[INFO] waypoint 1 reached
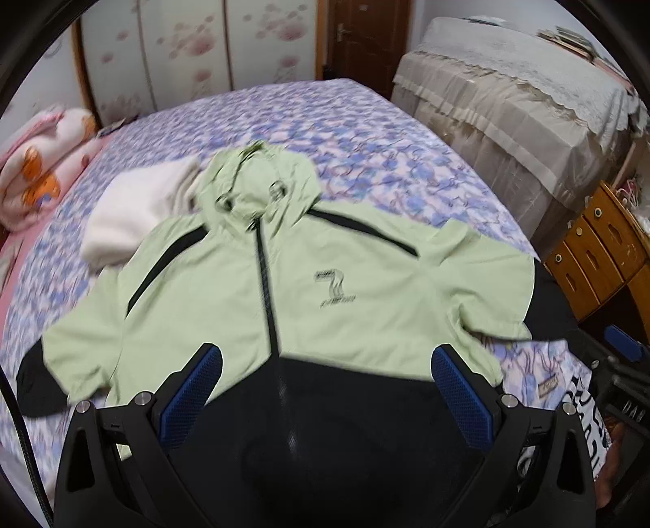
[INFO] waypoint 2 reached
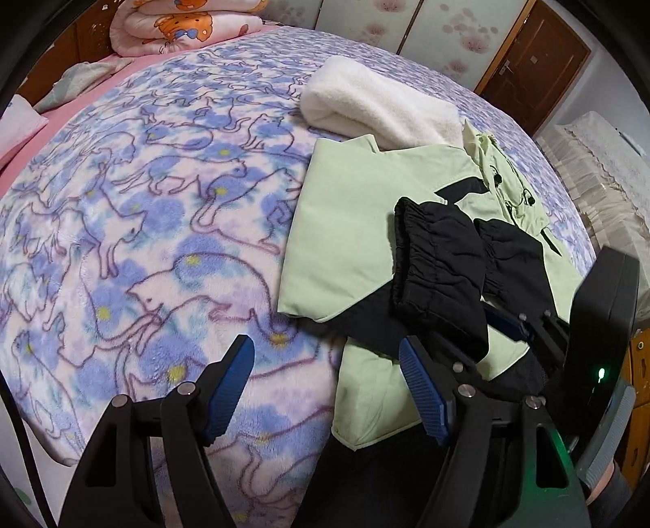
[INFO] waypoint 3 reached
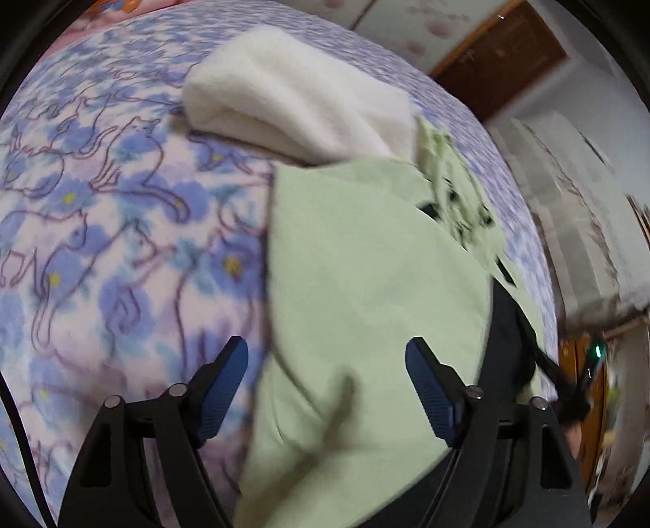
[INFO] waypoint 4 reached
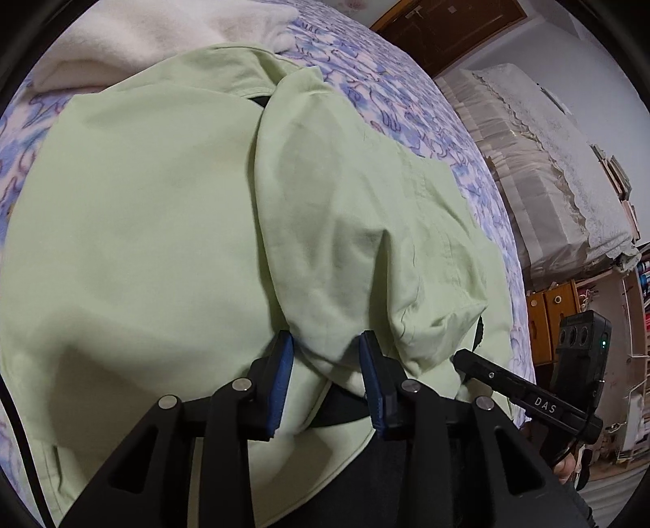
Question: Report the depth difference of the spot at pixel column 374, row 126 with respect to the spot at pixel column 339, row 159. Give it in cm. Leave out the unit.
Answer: 14.6

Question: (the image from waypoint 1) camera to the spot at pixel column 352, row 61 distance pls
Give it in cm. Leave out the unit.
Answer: 189.5

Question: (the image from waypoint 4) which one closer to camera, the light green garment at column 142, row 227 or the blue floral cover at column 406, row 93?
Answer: light green garment

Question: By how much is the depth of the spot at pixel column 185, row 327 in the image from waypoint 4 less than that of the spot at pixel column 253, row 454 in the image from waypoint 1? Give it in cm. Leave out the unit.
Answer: 11.3

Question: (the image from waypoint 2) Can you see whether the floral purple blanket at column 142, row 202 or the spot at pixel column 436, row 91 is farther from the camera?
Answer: spot at pixel column 436, row 91

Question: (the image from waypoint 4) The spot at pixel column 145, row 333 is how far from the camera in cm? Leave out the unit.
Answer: 8.8

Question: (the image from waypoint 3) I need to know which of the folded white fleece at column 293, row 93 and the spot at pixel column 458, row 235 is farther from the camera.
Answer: spot at pixel column 458, row 235

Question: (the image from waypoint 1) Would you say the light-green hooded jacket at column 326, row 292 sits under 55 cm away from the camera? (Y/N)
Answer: Y.

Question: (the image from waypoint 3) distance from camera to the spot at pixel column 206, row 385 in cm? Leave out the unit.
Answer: 7.3

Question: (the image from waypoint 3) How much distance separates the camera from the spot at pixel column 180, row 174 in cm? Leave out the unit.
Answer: 17.3

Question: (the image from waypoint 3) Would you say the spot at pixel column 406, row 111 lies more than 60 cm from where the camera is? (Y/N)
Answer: N.

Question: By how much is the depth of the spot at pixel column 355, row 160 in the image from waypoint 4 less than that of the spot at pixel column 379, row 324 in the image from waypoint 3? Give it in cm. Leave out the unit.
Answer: 4.5

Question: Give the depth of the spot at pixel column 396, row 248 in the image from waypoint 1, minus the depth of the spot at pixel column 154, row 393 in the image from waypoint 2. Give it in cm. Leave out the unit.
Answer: 25.2

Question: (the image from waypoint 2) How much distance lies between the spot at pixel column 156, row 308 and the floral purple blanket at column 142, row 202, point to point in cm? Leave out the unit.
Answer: 11.7

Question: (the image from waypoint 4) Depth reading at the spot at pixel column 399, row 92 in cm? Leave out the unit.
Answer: 41.6

